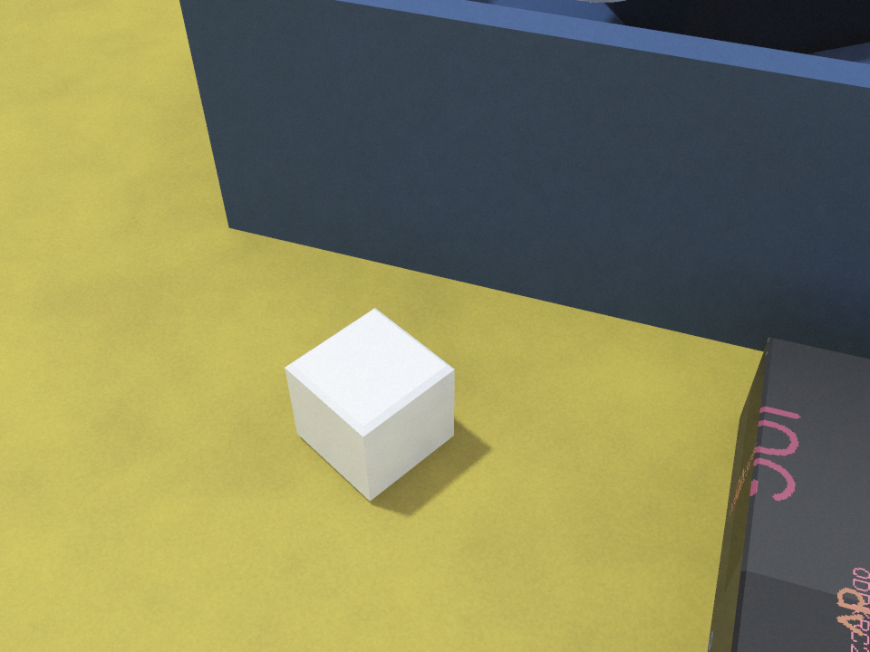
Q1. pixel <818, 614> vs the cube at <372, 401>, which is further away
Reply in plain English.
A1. The cube at <372, 401>, by depth.

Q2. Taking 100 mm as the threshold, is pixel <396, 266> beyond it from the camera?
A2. Yes.

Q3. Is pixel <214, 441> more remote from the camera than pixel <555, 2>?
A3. No.

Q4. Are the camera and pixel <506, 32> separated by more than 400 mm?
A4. No.

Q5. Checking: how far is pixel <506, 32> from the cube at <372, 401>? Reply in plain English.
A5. Roughly 81 mm.

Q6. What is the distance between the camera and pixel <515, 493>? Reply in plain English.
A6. Maybe 205 mm.

